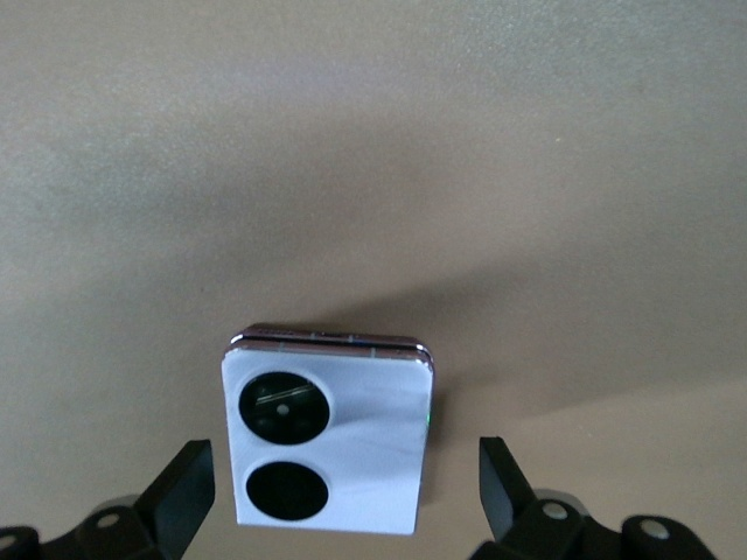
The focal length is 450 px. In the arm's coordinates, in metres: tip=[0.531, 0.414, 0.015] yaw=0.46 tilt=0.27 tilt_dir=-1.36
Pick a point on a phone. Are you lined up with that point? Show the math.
Phone: pixel (328, 408)
Going straight down, the gripper lands at: (346, 444)
Error right in the image: about -0.006 m
Error up in the image: about 0.017 m
Image right, in the arm's axes = (cos(yaw), sin(yaw)) = (cos(0.46), sin(0.46)) = (0.896, 0.444)
Image up, in the arm's axes = (-sin(yaw), cos(yaw)) = (-0.444, 0.896)
Move = error right * image right + error up * image up = -0.006 * (0.896, 0.444) + 0.017 * (-0.444, 0.896) = (-0.013, 0.013) m
Target = tip + move = (0.531, 0.414) + (-0.013, 0.013) = (0.518, 0.427) m
Distance to move = sqrt((-0.013)^2 + 0.013^2) = 0.018 m
Lined up (within 0.02 m)? 0.018 < 0.02, so yes
